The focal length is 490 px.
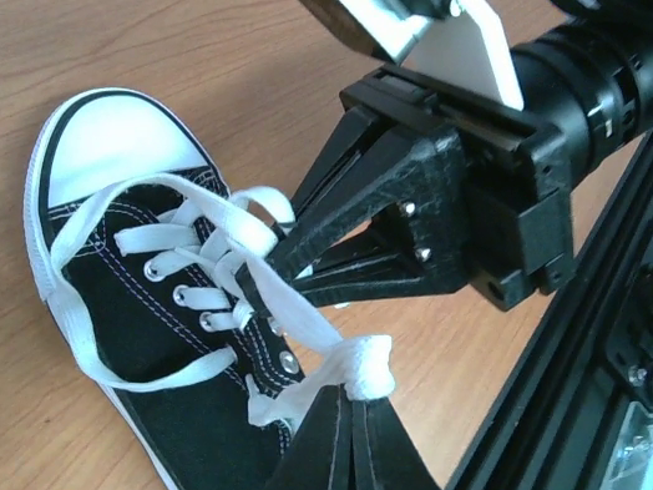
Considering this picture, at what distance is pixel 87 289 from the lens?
207 mm

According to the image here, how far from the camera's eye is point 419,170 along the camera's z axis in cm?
15.0

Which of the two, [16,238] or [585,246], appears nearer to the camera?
[16,238]

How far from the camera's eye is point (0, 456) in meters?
0.198

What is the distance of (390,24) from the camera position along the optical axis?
0.135 meters

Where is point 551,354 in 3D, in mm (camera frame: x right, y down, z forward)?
(168, 82, 355)

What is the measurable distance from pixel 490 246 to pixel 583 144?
5.1 centimetres

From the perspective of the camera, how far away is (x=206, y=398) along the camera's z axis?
209 millimetres

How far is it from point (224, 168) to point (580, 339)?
0.292m

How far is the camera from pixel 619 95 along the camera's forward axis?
0.168 m

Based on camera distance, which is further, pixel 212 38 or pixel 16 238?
pixel 212 38

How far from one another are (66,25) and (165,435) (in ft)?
0.744

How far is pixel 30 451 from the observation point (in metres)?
0.203

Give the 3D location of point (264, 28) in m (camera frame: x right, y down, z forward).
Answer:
(-0.042, -0.150, 0.336)

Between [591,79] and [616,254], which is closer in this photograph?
[591,79]

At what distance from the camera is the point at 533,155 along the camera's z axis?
131 millimetres

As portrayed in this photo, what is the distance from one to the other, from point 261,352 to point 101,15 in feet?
0.733

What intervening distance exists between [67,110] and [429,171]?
16.6 centimetres

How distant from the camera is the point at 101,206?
0.666 ft

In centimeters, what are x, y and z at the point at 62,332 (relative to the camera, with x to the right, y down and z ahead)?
(-11.0, 3.6, 20.8)

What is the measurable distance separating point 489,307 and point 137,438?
235mm

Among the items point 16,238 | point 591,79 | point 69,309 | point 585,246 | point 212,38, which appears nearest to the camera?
point 591,79

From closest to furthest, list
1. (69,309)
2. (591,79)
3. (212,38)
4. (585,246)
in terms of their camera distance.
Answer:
(591,79), (69,309), (212,38), (585,246)
